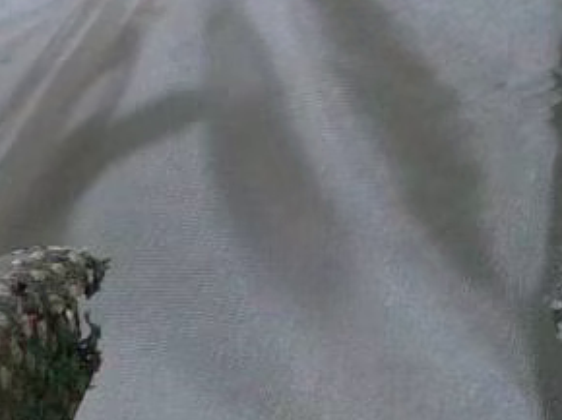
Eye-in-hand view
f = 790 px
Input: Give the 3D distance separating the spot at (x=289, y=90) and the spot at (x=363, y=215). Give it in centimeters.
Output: 5.3 cm
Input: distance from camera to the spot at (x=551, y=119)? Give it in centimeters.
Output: 16.1 cm
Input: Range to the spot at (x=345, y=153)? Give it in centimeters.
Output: 17.8 cm
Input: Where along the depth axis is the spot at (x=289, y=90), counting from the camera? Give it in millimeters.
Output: 203 mm
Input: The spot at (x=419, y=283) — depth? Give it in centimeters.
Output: 14.7 cm
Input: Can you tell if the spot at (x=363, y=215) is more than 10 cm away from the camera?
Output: Yes
